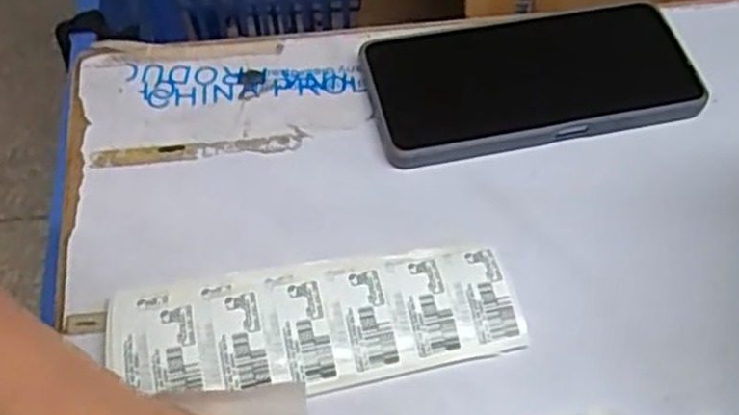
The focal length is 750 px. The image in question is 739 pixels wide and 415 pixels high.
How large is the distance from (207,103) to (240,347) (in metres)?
0.141

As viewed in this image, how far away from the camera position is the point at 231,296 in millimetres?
312

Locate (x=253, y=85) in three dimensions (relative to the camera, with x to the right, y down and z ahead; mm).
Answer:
(-57, -60, 388)

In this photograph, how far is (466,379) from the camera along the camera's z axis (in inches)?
11.83

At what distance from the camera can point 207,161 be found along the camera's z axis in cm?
36.7

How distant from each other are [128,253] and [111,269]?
0.035 ft

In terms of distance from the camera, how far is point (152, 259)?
1.132 feet

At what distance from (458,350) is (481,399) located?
0.022 metres

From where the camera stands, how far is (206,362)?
0.976 feet

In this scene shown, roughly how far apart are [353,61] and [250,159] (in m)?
0.078

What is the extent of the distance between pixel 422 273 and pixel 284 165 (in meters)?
0.093

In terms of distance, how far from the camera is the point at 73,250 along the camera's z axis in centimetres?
34.5

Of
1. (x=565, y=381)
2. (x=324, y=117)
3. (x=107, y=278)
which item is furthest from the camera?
(x=324, y=117)

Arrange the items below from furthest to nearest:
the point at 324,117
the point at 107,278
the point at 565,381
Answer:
the point at 324,117, the point at 107,278, the point at 565,381

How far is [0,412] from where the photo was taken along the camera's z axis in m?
0.204

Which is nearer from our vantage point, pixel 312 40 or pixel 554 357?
pixel 554 357

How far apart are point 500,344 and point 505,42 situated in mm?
178

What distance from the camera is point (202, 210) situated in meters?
0.358

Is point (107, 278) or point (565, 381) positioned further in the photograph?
point (107, 278)

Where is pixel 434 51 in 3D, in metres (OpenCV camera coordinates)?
(0.036, -0.083, 0.412)

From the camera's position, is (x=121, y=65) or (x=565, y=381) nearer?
(x=565, y=381)

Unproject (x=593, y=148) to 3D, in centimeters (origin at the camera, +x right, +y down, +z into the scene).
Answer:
(11.1, -2.9, 37.0)

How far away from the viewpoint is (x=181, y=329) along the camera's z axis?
30.2 cm
